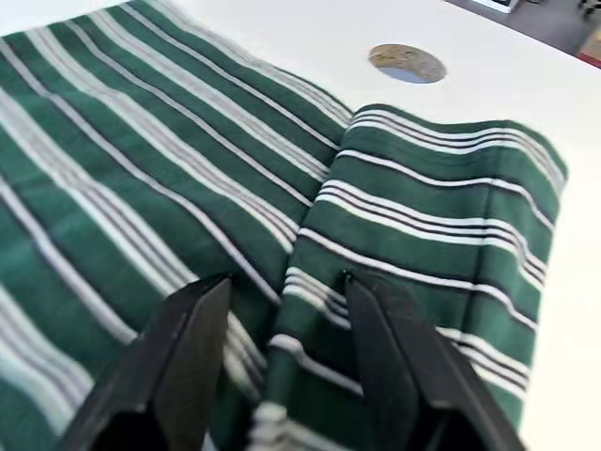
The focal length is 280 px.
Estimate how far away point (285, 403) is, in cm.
8.1
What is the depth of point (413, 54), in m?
0.213
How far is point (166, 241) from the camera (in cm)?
10.2
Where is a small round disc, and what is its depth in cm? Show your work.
Location: (406, 63)
Edges: (370, 51), (444, 76)
Size in pixels = sqrt((444 - 370)**2 + (76 - 51)**2) = 78 px
Real size ~ 5.6 cm
Distance from the camera = focal length * real size / size in pixels = 280 * 5.6 / 78 = 20.1 cm
